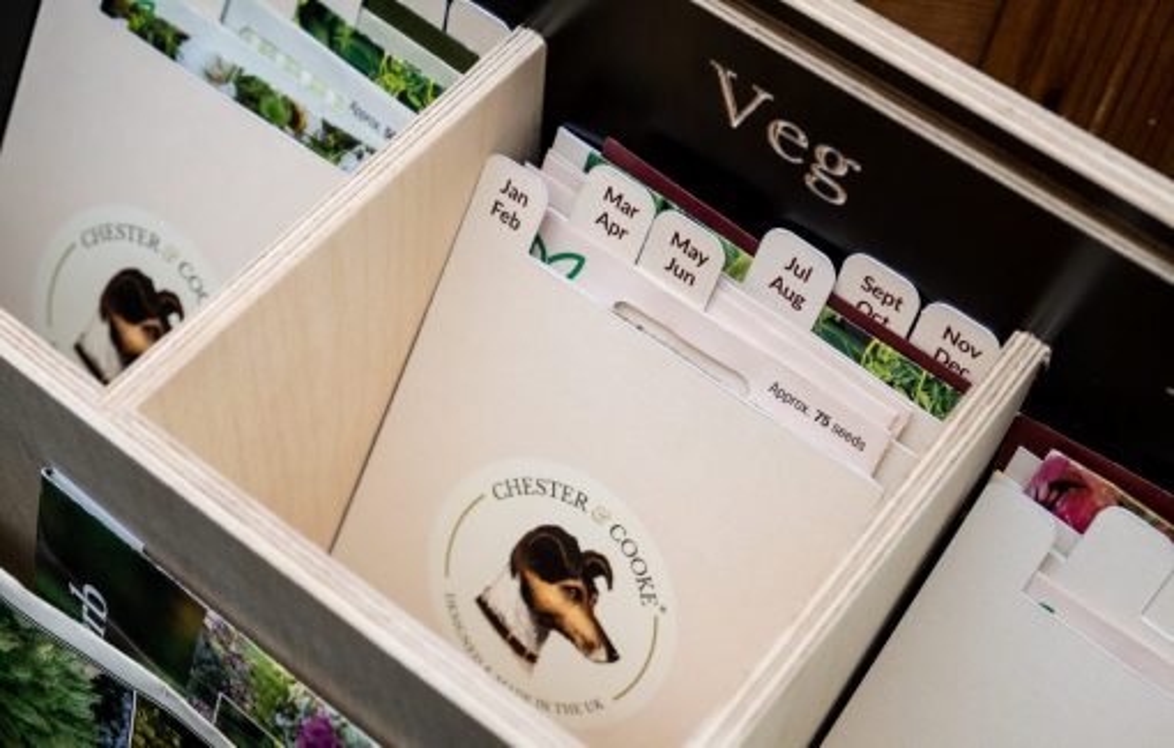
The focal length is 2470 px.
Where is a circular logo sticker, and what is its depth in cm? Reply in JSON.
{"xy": [555, 590], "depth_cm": 66.9}
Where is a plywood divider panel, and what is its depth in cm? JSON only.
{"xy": [337, 307], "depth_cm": 63.6}
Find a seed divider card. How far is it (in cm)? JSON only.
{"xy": [878, 293], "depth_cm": 61.7}
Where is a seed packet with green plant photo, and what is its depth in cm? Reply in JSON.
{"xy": [887, 364], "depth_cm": 61.5}
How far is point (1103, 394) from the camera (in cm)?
60.3
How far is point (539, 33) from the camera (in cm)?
65.2
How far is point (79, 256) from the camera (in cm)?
74.4
